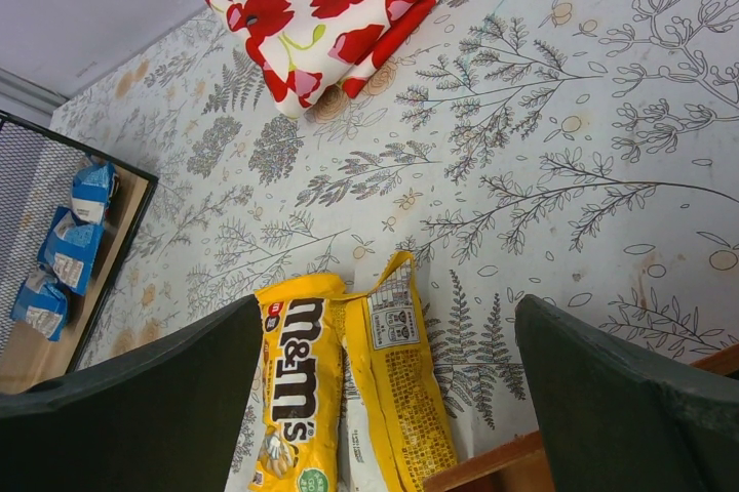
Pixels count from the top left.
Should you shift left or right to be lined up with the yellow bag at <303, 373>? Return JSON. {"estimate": "left"}
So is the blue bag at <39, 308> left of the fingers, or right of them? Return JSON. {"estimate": "left"}
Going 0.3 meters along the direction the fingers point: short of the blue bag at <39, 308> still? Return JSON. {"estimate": false}
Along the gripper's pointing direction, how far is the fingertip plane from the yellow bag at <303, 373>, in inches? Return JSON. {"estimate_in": 0.8}
